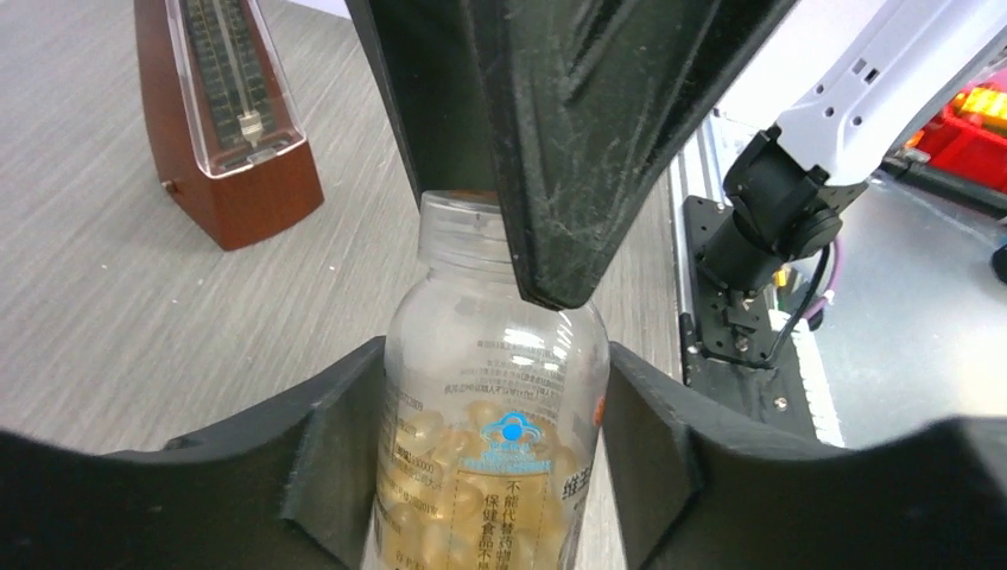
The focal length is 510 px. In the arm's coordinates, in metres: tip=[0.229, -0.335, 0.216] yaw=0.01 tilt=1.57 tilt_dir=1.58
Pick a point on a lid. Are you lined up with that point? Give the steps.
Lid: pixel (463, 236)
Where the gripper would land if it went straight down: (492, 348)
Gap right in the picture ≈ -0.015 m
Gap up in the picture ≈ -0.012 m (as if seen from straight overhead; perspective puts the point's pixel above the landing spot)
Picture right, in the arm's axes = (cos(yaw), sin(yaw)) = (cos(0.01), sin(0.01)) = (1.000, 0.010)
Picture up, in the arm's axes = (-sin(yaw), cos(yaw)) = (-0.010, 1.000)
Move = gap right · picture right + gap up · picture up = -0.015 · (1.000, 0.010) + (-0.012) · (-0.010, 1.000) = (-0.015, -0.012) m
New position = tip + move = (0.229, -0.335) + (-0.015, -0.012) = (0.214, -0.347) m
Length of the move = √((-0.015)² + (-0.012)²) = 0.019 m
Lined up (within 0.02 m)? 0.019 < 0.02, so yes
